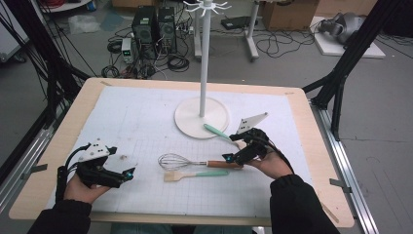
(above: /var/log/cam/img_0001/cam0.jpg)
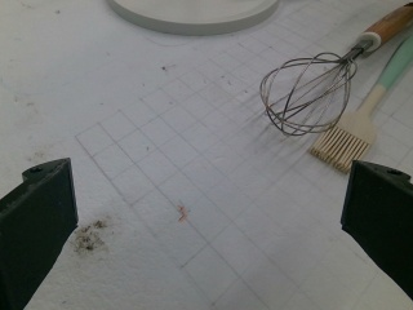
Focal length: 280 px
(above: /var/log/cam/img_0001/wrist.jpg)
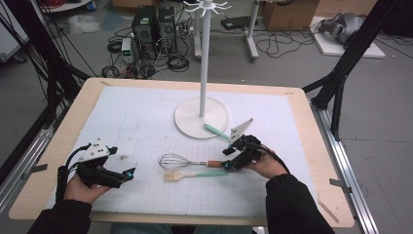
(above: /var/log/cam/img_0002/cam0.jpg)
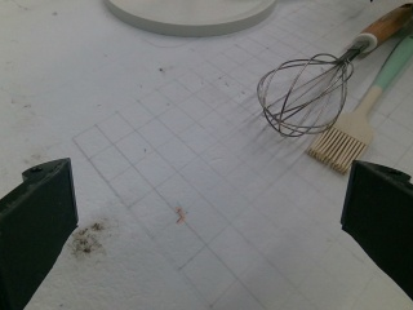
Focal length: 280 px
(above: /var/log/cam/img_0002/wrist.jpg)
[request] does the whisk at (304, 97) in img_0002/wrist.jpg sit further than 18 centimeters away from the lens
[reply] Yes.
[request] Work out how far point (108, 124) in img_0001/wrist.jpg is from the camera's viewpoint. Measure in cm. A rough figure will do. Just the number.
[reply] 20
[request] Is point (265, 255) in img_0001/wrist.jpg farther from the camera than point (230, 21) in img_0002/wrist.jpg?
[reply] No.
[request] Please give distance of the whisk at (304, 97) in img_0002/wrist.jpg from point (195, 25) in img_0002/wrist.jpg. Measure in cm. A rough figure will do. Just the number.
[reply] 12
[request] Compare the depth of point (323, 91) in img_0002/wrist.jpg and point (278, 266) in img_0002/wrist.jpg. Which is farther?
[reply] point (323, 91) in img_0002/wrist.jpg
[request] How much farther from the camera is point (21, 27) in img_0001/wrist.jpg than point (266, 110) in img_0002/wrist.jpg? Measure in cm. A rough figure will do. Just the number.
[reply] 4
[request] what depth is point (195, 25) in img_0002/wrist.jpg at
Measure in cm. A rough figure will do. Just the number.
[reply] 27
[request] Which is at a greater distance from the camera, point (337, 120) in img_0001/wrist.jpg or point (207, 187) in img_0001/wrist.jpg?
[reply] point (337, 120) in img_0001/wrist.jpg
